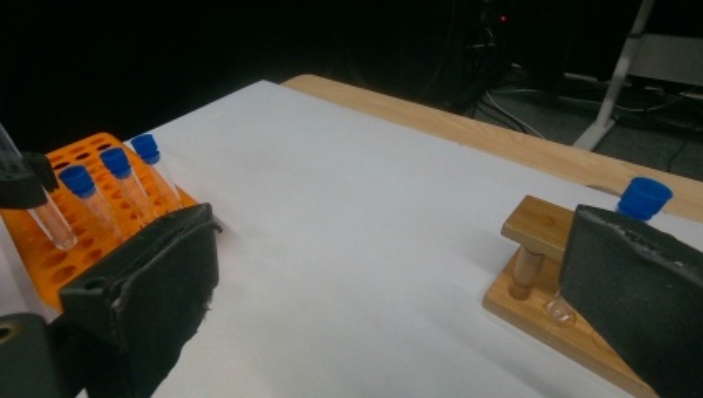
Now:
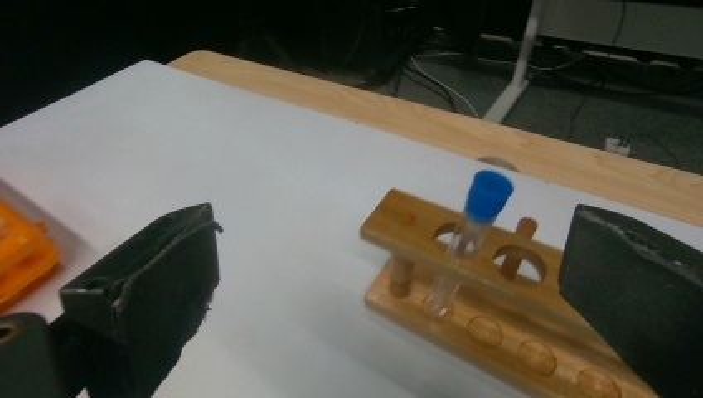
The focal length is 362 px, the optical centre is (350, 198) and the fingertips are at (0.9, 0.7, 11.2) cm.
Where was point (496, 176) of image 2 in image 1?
[653, 182]
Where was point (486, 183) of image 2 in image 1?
[644, 187]
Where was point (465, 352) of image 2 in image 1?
[589, 357]
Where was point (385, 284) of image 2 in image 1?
[504, 286]
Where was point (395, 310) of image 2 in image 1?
[515, 311]
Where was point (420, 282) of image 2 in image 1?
[539, 289]
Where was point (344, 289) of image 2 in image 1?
[461, 289]
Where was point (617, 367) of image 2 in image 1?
out of view
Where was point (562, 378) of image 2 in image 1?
out of view
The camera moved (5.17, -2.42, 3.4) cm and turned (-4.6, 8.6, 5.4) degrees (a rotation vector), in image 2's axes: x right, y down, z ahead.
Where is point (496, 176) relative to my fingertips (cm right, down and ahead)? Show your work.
Match in image 1: (653, 182)
Lens distortion: small
Corrected for the turn = (653, 182) rotated by (4.6, -8.6, -5.4) degrees = (569, 132)
Disparity in x = 569 - 496 = 73 px
Pixels from centre = 569 - 350 = 219 px
Depth = (focal length × move right - pixels from centre × move ahead) / disparity = (362 × 5.17 - 219 × 3.4) / 73 = (1871.54 - 744.6) / 73 = 1126.94 / 73 = 15.4 cm
Right of the camera = (x - centre x) × depth / focal length = (496 - 350) × 15.4 / 362 = 6.2 cm
Down from the camera = (y - centre y) × depth / focal length = (176 - 198) × 15.4 / 362 = -0.9 cm
Offset = (right, down, depth) - fingertips = (6.2, -0.9, 15.4) - (0.9, 0.7, 11.2) = (5.3, -1.6, 4.2) cm
Is that point where the fingertips would close? no
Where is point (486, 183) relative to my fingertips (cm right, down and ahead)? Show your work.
Match in image 1: (644, 187)
Lens distortion: small
Corrected for the turn = (644, 187) rotated by (4.6, -8.6, -5.4) degrees = (562, 138)
Disparity in x = 562 - 486 = 76 px
Pixels from centre = 562 - 350 = 212 px
Depth = (focal length × move right - pixels from centre × move ahead) / disparity = (362 × 5.17 - 212 × 3.4) / 76 = (1871.54 - 720.8) / 76 = 1150.74 / 76 = 15.1 cm
Right of the camera = (x - centre x) × depth / focal length = (486 - 350) × 15.1 / 362 = 5.7 cm
Down from the camera = (y - centre y) × depth / focal length = (183 - 198) × 15.1 / 362 = -0.6 cm
Offset = (right, down, depth) - fingertips = (5.7, -0.6, 15.1) - (0.9, 0.7, 11.2) = (4.8, -1.3, 3.9) cm
Is that point where the fingertips would close? no
